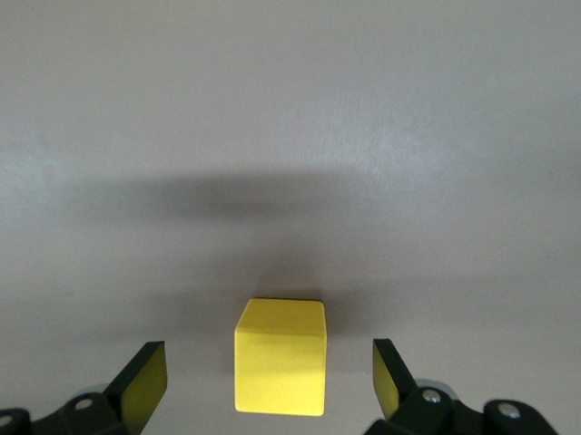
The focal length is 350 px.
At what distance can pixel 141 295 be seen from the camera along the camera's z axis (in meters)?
0.235

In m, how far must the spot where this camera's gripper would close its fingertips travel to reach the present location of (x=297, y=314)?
0.047

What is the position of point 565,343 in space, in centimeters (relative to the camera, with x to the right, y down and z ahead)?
(17.7, 8.1, 22.6)

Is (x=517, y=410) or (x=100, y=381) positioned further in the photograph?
(x=100, y=381)

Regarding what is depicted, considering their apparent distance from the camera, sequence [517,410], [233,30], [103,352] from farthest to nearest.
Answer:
[103,352], [233,30], [517,410]

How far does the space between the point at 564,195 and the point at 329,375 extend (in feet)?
0.617

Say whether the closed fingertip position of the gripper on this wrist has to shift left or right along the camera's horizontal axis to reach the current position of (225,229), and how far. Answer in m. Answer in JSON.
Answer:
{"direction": "left", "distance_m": 0.033}

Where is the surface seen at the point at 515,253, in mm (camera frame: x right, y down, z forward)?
(141, 22, 220)

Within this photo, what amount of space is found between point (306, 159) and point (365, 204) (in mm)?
46

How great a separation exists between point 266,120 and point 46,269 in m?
0.179

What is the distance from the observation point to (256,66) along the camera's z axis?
0.700ft

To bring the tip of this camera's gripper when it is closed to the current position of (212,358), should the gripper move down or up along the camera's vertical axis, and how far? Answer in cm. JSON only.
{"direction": "down", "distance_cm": 3.6}

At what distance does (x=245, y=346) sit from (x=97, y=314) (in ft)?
0.390

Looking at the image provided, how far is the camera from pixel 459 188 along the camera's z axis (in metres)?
0.217

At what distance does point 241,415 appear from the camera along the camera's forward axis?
0.799 feet

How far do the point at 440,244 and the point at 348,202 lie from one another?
6.5 cm

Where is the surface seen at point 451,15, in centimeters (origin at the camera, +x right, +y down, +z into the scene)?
(9.4, -12.0, 20.5)

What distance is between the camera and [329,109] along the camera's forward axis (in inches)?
8.45

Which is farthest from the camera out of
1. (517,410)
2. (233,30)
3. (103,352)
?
(103,352)

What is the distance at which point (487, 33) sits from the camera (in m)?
0.205

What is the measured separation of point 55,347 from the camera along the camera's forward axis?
24.3 centimetres

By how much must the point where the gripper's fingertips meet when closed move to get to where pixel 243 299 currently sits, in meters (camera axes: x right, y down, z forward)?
(-0.022, -0.006, 0.069)

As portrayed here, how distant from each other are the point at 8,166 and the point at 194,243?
13.2 cm

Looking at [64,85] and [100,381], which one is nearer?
[64,85]

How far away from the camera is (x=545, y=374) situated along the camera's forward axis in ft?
0.752

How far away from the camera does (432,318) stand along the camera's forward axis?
22.8cm

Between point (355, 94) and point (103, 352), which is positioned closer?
point (355, 94)
